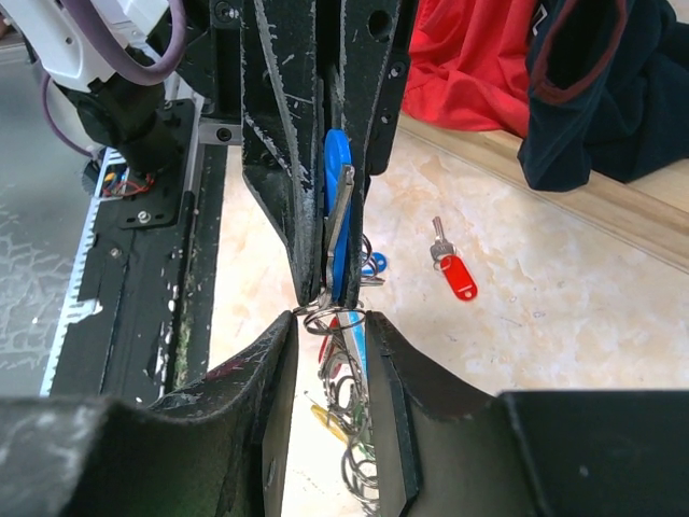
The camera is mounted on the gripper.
Compute the depth of the spot at (626, 353) in camera coordinates.

35.4 centimeters

Which object has the greater depth, the spot at (670, 480) or the spot at (241, 250)?

The spot at (241, 250)

Depth of the spot at (529, 237) from the viewer?

41.4 centimeters

Let me know the depth of the spot at (199, 402).

7.3 centimeters

Give me the depth of the spot at (312, 302).

12.3 centimeters

